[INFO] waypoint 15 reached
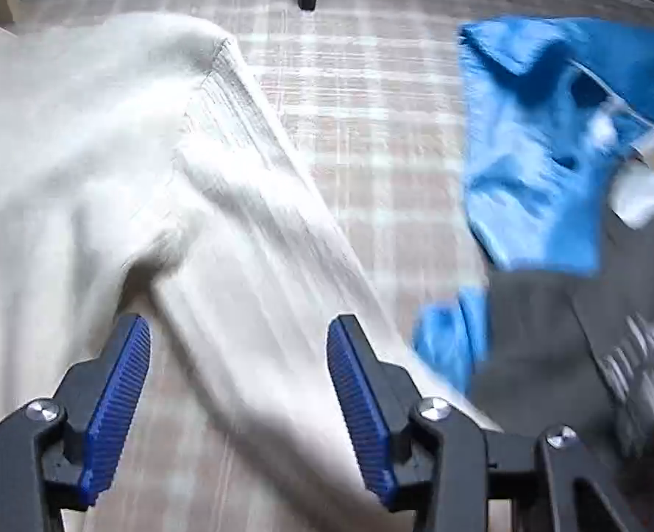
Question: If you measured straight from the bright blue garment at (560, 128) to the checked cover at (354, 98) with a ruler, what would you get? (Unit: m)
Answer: 0.159m

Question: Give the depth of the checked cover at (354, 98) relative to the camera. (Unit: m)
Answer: 0.335m

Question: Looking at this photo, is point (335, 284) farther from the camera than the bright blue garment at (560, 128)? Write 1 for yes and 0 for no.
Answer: 0

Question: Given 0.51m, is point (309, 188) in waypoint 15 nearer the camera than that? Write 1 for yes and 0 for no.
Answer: 1

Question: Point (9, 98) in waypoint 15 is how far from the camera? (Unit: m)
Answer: 0.271m

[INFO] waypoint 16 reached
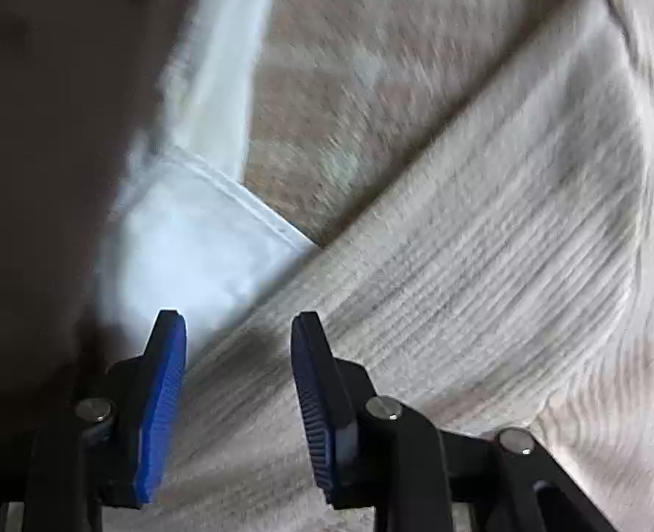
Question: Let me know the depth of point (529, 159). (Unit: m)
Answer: 0.135m

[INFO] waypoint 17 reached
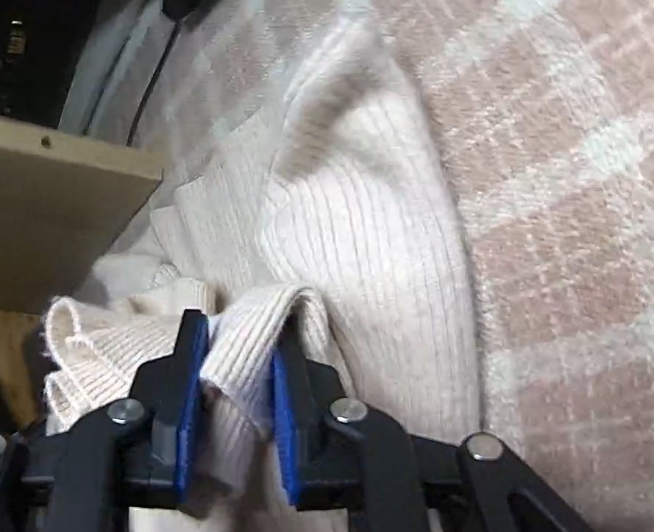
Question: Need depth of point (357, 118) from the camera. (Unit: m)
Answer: 0.111m

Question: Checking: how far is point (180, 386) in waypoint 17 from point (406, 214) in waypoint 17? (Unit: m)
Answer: 0.064m

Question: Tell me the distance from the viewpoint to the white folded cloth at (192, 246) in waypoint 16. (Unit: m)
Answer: 0.140m

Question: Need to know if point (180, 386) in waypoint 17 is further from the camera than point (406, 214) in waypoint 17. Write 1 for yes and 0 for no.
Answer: 0

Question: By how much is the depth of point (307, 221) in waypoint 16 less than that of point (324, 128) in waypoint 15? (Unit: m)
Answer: 0.172m

